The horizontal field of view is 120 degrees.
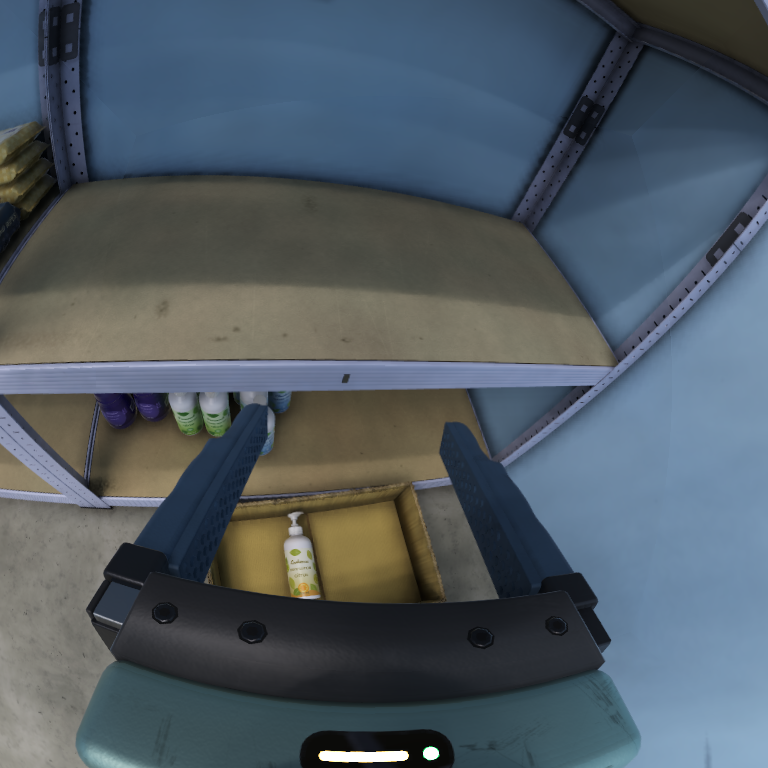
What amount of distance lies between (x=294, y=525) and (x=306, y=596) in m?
0.141

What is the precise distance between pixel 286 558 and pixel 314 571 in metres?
0.057

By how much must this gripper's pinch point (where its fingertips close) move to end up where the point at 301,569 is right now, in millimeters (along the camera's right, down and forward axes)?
(-135, 313, 425)

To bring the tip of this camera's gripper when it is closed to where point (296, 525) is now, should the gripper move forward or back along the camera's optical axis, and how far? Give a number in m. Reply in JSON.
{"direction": "forward", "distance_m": 0.487}

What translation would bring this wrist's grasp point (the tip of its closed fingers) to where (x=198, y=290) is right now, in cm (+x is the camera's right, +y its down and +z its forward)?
(-18.4, -12.0, 18.0)

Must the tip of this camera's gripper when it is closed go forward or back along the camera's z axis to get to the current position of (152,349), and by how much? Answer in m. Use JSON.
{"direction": "forward", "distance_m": 0.125}

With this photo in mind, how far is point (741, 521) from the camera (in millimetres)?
297

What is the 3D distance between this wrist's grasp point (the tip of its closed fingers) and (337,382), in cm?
20.7

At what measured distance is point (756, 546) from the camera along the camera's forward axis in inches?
10.47

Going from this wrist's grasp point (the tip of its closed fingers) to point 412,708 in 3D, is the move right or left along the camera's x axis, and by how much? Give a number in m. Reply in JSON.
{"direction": "right", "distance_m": 0.017}

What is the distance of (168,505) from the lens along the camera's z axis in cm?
8.3

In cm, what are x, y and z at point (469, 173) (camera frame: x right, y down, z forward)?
(16.4, -40.4, 61.2)

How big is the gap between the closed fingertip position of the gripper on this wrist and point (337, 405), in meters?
0.650

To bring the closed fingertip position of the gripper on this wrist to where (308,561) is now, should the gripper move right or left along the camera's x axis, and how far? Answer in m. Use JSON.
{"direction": "left", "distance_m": 0.125}

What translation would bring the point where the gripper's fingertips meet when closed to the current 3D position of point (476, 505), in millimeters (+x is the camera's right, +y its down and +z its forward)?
(44, 20, -49)

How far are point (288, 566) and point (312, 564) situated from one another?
4.5 cm

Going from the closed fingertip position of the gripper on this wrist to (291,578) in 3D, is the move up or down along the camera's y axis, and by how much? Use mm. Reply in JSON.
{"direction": "down", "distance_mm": 331}

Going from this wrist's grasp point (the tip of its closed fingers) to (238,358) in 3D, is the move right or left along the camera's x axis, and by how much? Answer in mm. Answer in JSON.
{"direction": "left", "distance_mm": 119}

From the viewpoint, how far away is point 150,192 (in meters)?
0.425

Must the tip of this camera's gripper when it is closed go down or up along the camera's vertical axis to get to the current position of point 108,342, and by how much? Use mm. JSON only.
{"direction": "up", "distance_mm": 61}
